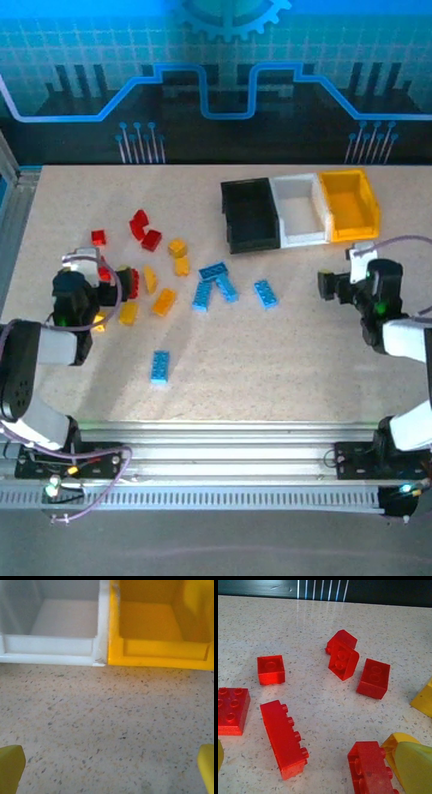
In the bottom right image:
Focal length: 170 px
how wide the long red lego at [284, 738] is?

2.4 cm

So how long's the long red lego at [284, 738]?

6.7 cm

